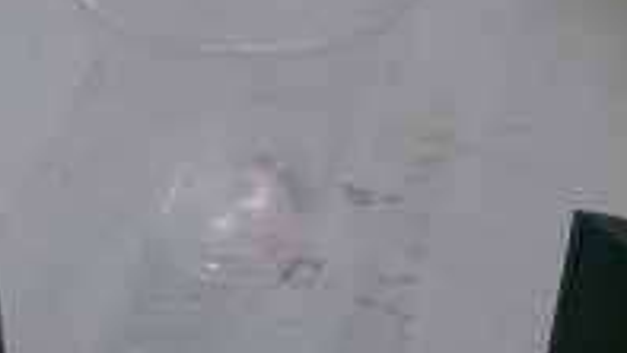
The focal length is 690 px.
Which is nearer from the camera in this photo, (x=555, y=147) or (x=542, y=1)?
(x=555, y=147)

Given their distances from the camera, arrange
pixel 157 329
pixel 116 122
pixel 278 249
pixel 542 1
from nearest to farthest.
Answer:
pixel 157 329
pixel 278 249
pixel 116 122
pixel 542 1

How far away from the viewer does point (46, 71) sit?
0.232 meters

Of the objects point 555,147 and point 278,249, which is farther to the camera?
point 555,147

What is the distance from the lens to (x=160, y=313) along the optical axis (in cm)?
18.1

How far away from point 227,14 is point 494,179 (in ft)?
0.368

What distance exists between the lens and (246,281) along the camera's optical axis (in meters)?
0.190

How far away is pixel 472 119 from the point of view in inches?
9.39

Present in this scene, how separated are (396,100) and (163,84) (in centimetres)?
7.8

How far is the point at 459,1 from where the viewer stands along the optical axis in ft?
0.906

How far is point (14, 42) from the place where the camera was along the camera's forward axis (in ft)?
0.786

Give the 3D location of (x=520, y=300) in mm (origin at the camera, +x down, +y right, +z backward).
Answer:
(34, 56, -197)

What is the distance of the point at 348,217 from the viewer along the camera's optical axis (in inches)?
8.18

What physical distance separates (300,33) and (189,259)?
10.3 centimetres

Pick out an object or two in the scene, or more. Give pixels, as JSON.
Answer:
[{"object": "clear plastic cup", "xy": [240, 49]}]

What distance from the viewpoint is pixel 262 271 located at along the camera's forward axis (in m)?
0.193

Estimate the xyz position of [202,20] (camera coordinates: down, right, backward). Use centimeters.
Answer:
(-5.7, -4.2, -25.6)

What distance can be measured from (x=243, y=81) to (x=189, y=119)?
25 mm
